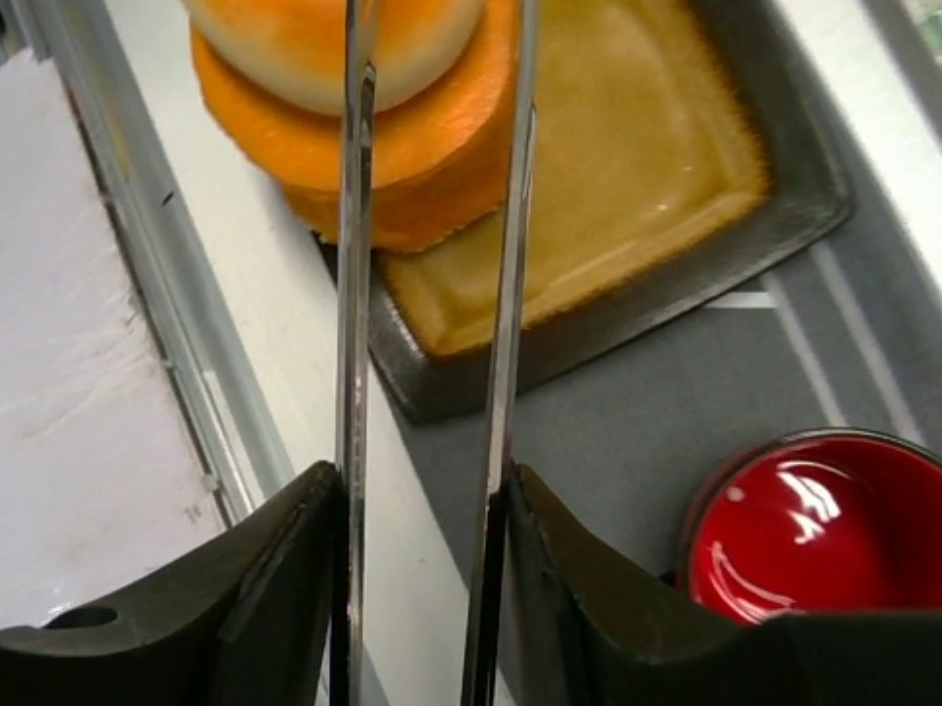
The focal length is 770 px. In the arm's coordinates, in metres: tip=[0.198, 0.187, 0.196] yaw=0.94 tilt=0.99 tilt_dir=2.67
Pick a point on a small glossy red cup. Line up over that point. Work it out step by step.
Small glossy red cup: pixel (845, 521)
Where the gripper would land: (540, 472)
Offset right in the picture: about 0.117 m
Offset up in the picture: about -0.017 m
Picture right, in the arm's axes = (cos(yaw), sin(yaw)) = (cos(0.94), sin(0.94)) = (0.590, 0.808)
Picture up, in the arm's axes = (-sin(yaw), cos(yaw)) = (-0.808, 0.590)
Move = offset right * picture right + offset up * picture up = 0.117 * (0.590, 0.808) + (-0.017) * (-0.808, 0.590) = (0.083, 0.085) m
New position = tip + move = (0.198, 0.187) + (0.083, 0.085) = (0.281, 0.272) m
Distance to move = sqrt(0.083^2 + 0.085^2) = 0.119 m
Lined up before the move (within 0.02 m)? 0.119 >= 0.02, so no
